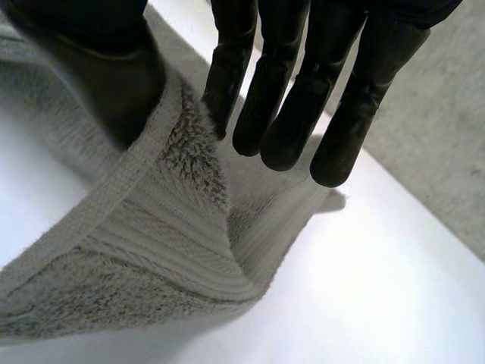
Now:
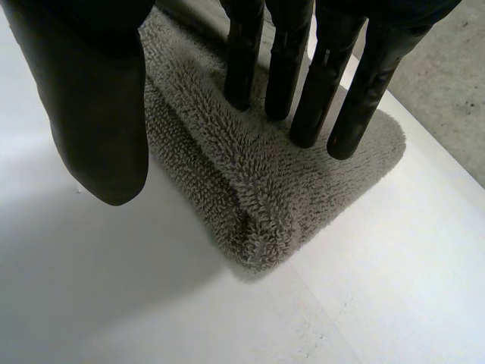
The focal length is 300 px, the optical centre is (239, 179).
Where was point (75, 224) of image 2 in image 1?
out of view
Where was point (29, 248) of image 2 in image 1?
out of view
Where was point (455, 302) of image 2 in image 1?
[341, 284]
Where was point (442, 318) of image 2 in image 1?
[326, 298]
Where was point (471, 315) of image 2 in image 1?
[354, 293]
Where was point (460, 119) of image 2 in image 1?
[372, 122]
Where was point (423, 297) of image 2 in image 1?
[310, 284]
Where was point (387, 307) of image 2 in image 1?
[274, 295]
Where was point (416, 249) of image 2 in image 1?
[310, 244]
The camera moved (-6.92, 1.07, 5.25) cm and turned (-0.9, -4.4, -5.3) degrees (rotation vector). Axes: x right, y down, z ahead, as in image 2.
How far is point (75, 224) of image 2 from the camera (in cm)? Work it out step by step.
Match in image 1: out of view, so can't triangulate
Depth by eye ≈ 17.1 cm
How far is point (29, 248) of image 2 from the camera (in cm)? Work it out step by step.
Match in image 1: out of view, so can't triangulate
Depth by eye ≈ 15.7 cm
